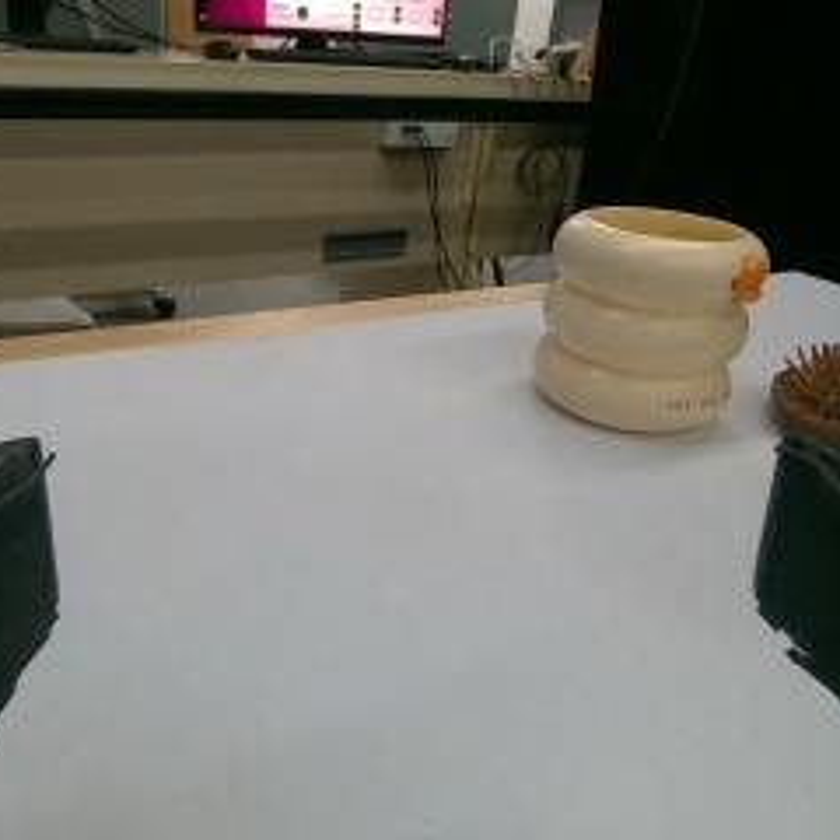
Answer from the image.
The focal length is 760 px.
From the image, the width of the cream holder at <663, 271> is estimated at 97mm.
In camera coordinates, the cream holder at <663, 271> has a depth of 346mm.
